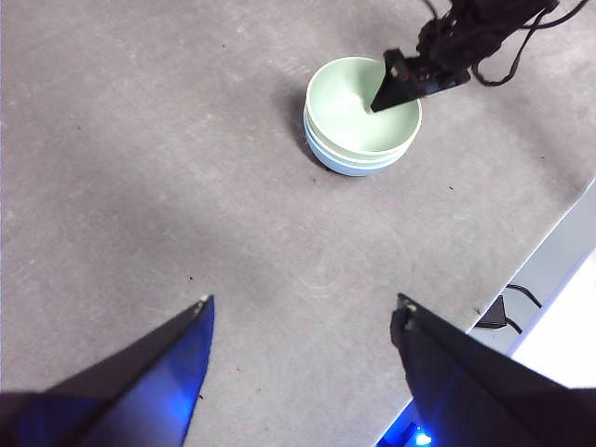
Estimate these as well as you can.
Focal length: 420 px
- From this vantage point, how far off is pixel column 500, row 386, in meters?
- Roughly 0.079 meters
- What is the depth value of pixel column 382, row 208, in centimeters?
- Roughly 54.0 centimeters
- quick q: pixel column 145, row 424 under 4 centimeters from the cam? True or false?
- False
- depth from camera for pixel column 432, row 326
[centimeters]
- Roughly 10.6 centimeters
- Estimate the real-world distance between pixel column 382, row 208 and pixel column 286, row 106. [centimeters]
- Roughly 19.5 centimeters
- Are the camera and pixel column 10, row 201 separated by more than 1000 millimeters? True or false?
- False
